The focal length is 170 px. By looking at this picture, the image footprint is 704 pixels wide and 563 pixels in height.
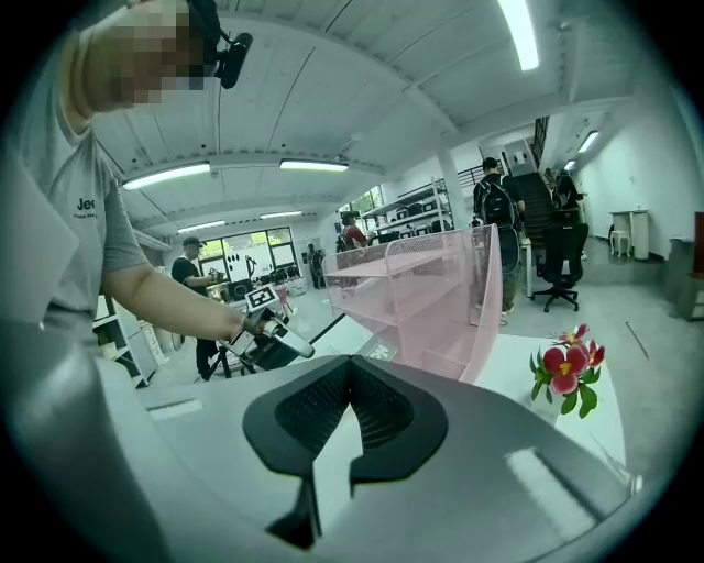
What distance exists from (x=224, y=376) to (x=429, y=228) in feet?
11.303

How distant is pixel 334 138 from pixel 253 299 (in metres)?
2.940

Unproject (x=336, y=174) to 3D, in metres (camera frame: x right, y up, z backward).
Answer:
(-0.396, 2.332, -3.535)

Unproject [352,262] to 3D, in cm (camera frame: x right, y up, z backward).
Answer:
(-0.1, 3.3, -46.0)

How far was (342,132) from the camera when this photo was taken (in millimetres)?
2125

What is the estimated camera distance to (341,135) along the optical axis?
2.202m

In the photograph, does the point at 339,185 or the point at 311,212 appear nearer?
the point at 339,185

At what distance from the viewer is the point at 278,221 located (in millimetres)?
4816

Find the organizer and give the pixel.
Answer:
[424, 296]

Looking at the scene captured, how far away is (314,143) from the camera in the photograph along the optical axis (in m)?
2.259

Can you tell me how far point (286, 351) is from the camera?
0.278 meters

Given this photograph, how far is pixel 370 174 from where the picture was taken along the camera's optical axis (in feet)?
11.347

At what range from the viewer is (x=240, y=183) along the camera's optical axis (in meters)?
2.713

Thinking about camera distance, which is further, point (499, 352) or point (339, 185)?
point (339, 185)

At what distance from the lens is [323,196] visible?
474.0cm

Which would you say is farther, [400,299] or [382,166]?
[382,166]

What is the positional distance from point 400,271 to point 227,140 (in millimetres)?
2825

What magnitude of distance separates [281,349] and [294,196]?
4819mm
